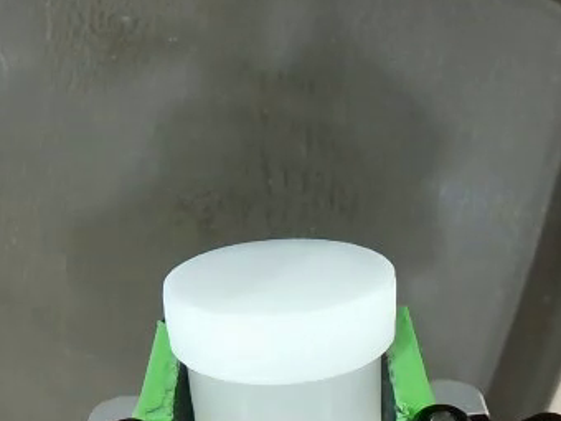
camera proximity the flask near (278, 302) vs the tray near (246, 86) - the flask
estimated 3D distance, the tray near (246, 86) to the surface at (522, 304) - 14.3 cm
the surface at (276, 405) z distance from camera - 11.8 cm
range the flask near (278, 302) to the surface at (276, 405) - 2.1 cm
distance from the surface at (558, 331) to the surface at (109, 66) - 20.6 cm
